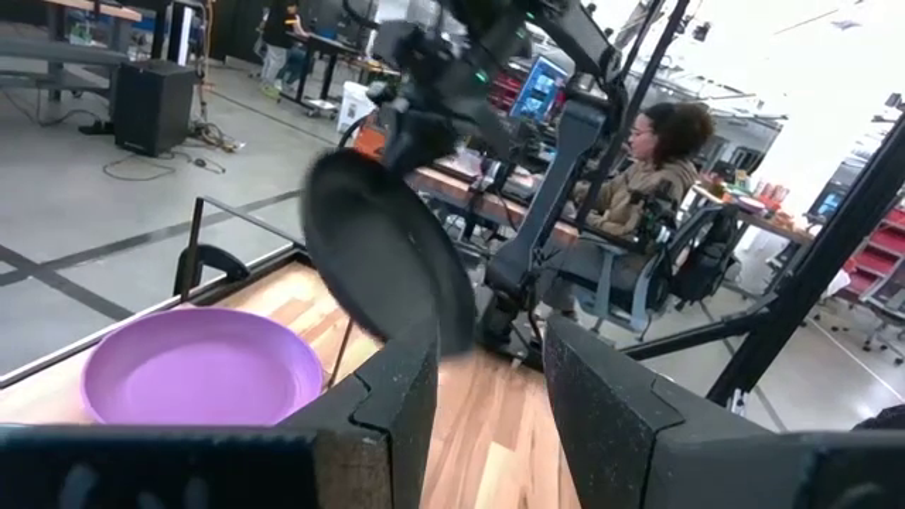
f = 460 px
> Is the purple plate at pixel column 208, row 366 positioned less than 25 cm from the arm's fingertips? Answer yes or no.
No.
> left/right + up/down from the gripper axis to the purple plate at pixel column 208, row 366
Left: 25.9 cm; down: 20.3 cm.
